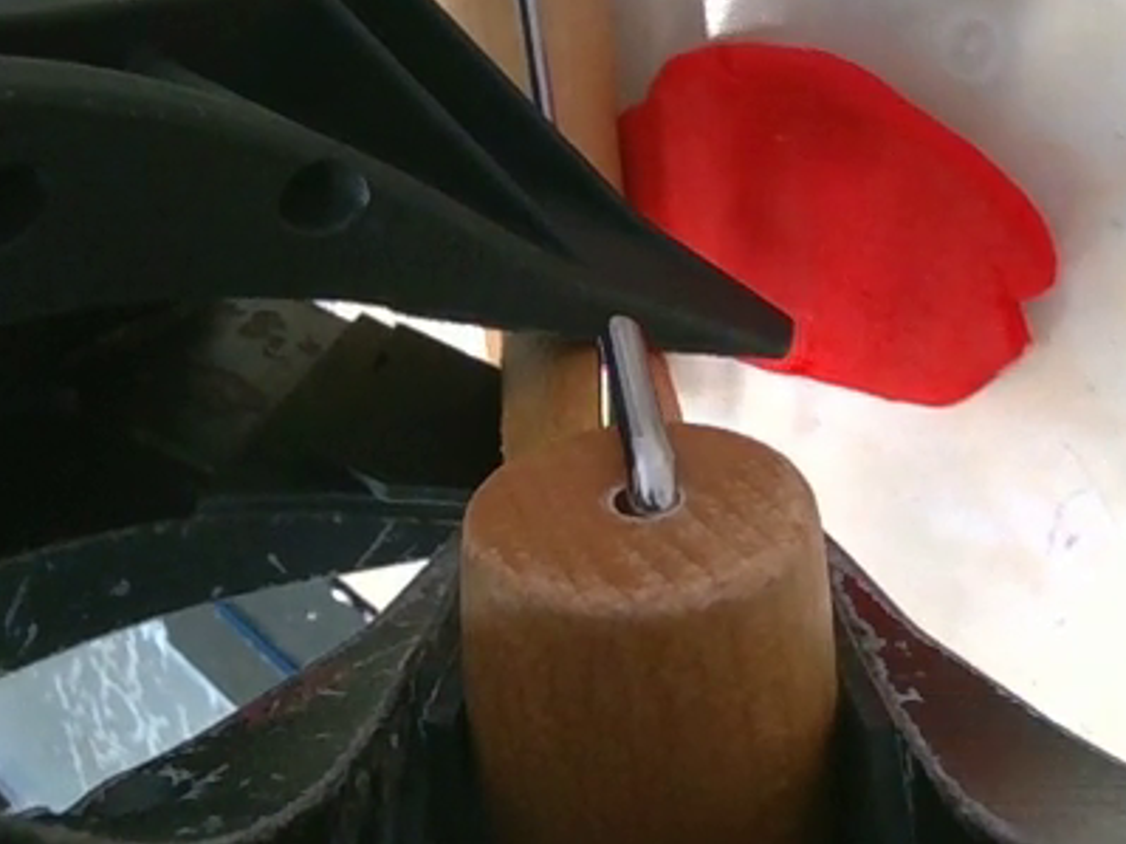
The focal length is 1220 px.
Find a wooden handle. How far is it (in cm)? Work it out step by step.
Location: (650, 664)
Edge pixels: (474, 745), (830, 733)
Size in pixels = sqrt((830 - 474)^2 + (745 - 733)^2) = 356 px
True size ≈ 2.9 cm
Distance = focal length * true size / size in pixels = 1220 * 2.9 / 356 = 9.9 cm
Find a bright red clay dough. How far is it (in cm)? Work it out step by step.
Location: (800, 173)
Edge pixels: (664, 66), (995, 373)
Size in pixels = sqrt((995 - 664)^2 + (373 - 66)^2) = 451 px
True size ≈ 8.1 cm
Distance = focal length * true size / size in pixels = 1220 * 8.1 / 451 = 21.9 cm
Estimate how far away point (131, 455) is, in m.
0.14
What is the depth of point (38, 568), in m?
0.12
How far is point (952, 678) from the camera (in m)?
0.10
